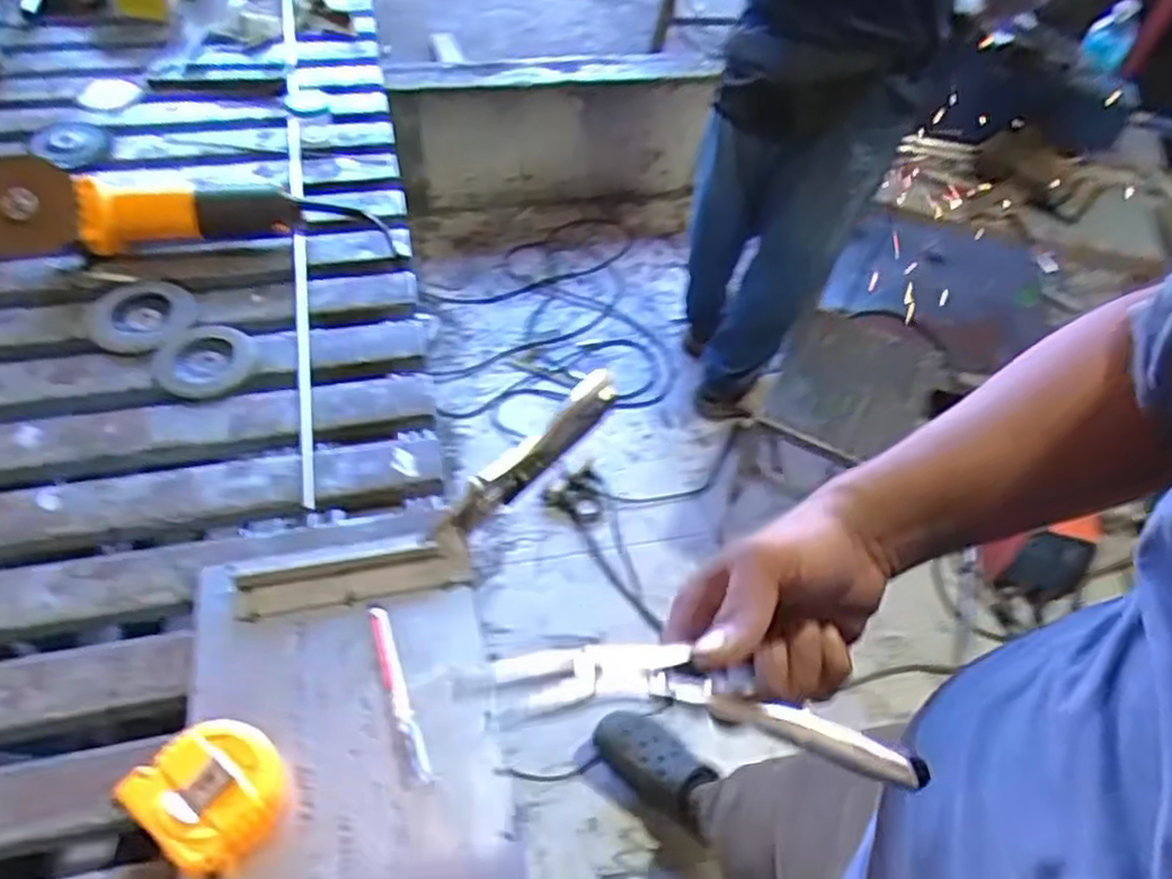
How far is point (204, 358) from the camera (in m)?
0.745
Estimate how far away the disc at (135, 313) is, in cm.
78.0
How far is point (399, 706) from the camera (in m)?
0.558
